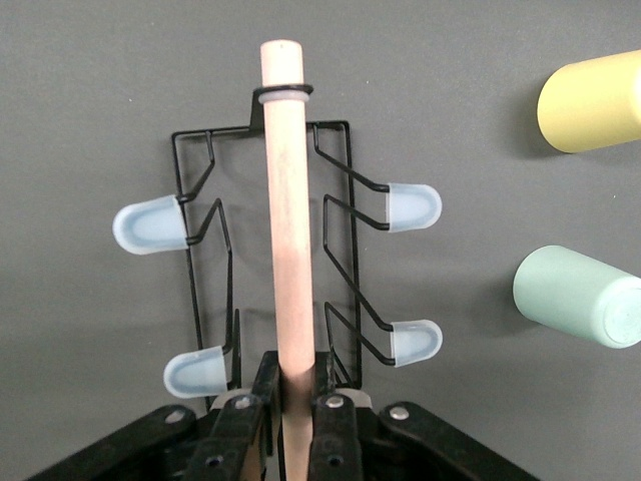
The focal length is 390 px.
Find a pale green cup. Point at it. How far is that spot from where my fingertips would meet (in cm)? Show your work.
Where the fingertips would meet: at (299, 391), depth ≈ 16.4 cm
Pale green cup: at (566, 291), depth ≈ 29.9 cm
Forward = object depth − fingertip depth = 29.9 − 16.4 = 13.5 cm
Right of the fingertips ≈ 19.9 cm
Down from the fingertips ≈ -2.6 cm
Total distance = √(forward² + right² + down²) = √(13.5² + 19.9² + (-2.6)²) = 24.2 cm
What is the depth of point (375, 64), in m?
0.31
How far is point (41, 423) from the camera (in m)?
0.31
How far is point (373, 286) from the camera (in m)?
0.34
